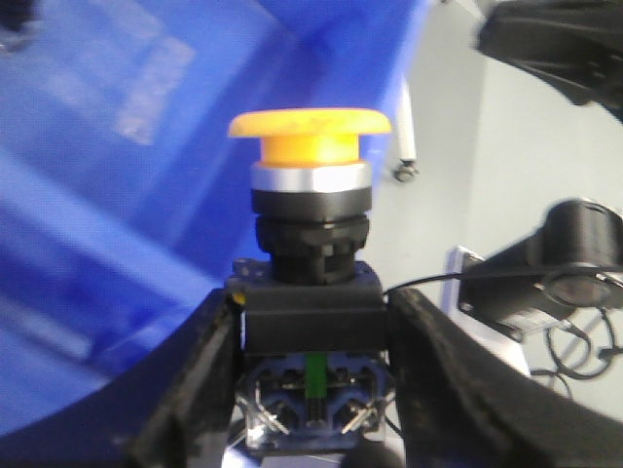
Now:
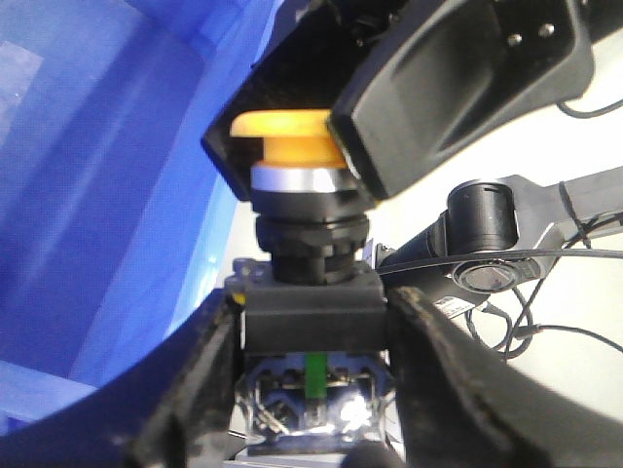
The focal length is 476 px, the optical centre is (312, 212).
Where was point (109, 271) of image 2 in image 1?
[237, 239]
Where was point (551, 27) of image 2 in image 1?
out of view
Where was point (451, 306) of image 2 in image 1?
[535, 320]
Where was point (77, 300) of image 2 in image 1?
[212, 259]
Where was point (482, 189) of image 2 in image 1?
[583, 207]
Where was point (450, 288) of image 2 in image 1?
[535, 299]
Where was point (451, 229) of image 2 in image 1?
[547, 243]
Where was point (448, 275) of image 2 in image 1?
[535, 285]
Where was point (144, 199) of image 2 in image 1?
hidden
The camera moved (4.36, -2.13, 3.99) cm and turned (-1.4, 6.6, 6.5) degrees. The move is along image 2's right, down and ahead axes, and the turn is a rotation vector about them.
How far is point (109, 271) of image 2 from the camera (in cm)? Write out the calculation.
In image 1: (237, 239)
Lens distortion: small
Corrected for the turn = (237, 239) rotated by (1.4, -6.6, -6.5) degrees = (183, 240)
Parallax in x = 183 − 109 = 74 px
Pixels from centre = 183 − 312 = -129 px
Depth = (focal length × move right − pixels from centre × move ahead) ÷ parallax = (476 × 4.36 − (-129) × 3.99) ÷ 74 = (2075.36 − (-514.71)) ÷ 74 = 2590.07 ÷ 74 = 35.0 cm
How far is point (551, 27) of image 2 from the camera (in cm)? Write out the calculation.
In image 1: out of view, so can't triangulate
Estimated depth ≈ 11.6 cm
